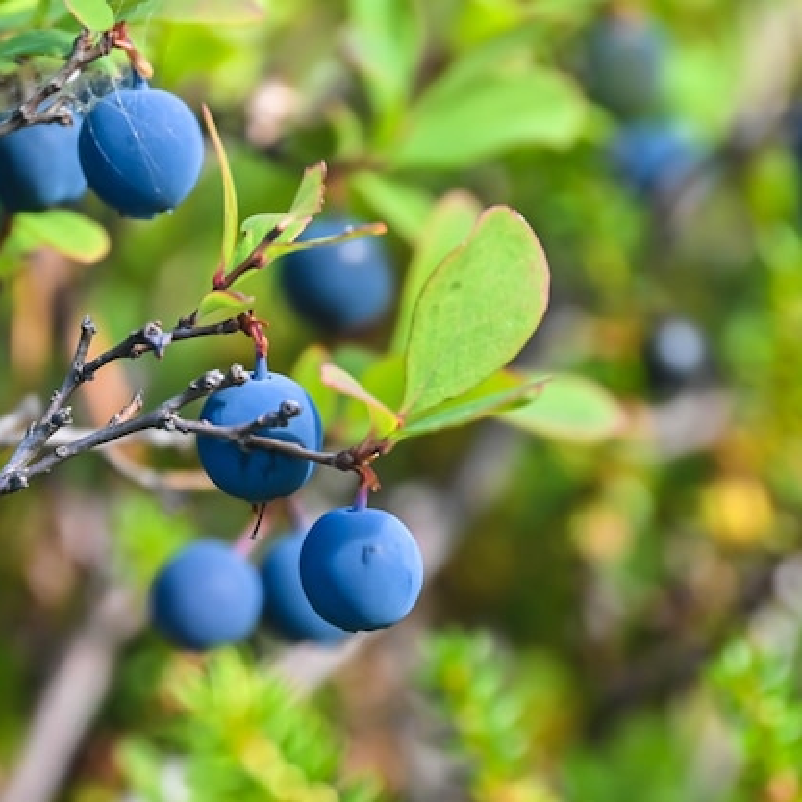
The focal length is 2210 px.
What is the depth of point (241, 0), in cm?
17.1
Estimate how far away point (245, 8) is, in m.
0.171
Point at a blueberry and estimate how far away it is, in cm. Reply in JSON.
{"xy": [258, 462], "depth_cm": 15.1}
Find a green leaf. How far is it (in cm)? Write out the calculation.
Location: (476, 310)
Edge pixels: (410, 416), (526, 222)
Apparent span = sqrt((526 - 410)**2 + (416 - 222)**2) = 226 px
Physical span ~ 1.6 cm
Depth = focal length * physical span / apparent span = 2210 * 1.6 / 226 = 15.6 cm
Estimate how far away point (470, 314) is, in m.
0.153
